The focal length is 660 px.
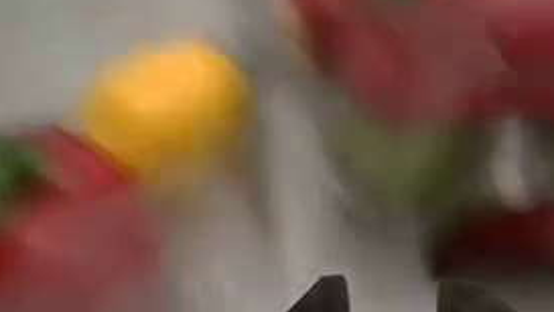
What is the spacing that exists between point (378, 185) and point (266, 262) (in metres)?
0.049

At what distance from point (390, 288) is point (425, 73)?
80 mm

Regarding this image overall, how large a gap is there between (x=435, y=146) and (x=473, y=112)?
0.020m

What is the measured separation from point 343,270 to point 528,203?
0.222 ft

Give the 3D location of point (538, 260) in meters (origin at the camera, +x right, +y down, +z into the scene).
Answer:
(0.079, 0.031, 0.192)

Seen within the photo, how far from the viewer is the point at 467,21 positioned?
0.168 m

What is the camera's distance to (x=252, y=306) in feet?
0.740

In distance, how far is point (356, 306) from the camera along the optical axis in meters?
0.219

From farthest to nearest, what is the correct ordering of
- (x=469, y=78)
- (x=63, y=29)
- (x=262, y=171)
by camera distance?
(x=63, y=29), (x=262, y=171), (x=469, y=78)

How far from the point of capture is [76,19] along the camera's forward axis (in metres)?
0.383

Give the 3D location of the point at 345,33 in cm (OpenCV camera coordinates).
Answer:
(2.0, -3.4, 18.5)

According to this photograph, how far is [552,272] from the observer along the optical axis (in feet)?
0.698

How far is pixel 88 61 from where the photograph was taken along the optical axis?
35.0 cm

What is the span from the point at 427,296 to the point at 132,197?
0.102 m

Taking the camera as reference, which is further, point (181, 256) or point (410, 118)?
point (181, 256)

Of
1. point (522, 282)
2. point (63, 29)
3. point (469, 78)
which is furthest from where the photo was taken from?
point (63, 29)

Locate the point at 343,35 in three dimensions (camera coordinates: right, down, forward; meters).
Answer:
(0.019, -0.033, 0.186)

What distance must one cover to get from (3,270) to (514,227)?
146 millimetres

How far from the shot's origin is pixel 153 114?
23.4 cm

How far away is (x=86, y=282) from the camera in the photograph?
0.619 feet

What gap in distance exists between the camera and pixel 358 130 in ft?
0.716

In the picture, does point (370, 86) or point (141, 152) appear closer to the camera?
point (370, 86)

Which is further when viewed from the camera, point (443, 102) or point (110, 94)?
point (110, 94)
